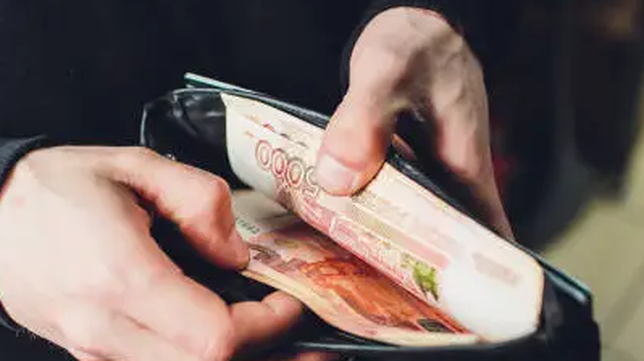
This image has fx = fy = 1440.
**Question:** How much distance separates the camera from the open wallet at (378, 250)?
**Answer:** Approximately 55.9 cm

